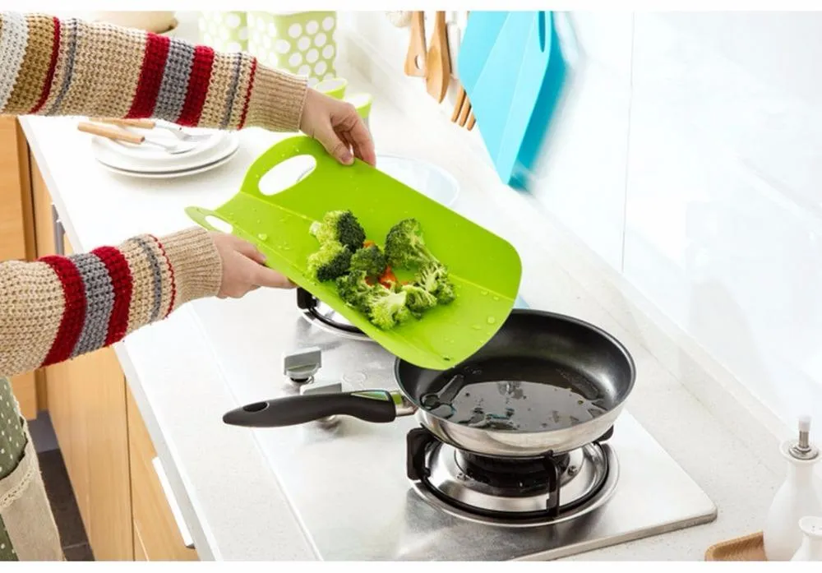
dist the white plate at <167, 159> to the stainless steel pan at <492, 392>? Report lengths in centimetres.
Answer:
73.0
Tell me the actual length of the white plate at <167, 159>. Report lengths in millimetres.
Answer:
189
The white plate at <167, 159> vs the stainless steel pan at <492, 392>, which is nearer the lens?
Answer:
stainless steel pan
